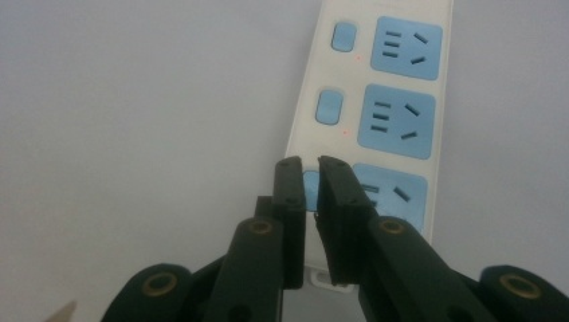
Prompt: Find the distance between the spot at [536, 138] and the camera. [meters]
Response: 0.169

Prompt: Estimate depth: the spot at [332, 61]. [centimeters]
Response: 15.3

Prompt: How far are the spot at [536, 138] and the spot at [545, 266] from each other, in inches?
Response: 2.8

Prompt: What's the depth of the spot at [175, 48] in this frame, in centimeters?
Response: 19.0

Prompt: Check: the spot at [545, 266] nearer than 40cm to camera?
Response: Yes

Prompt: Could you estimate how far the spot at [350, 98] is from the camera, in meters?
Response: 0.146

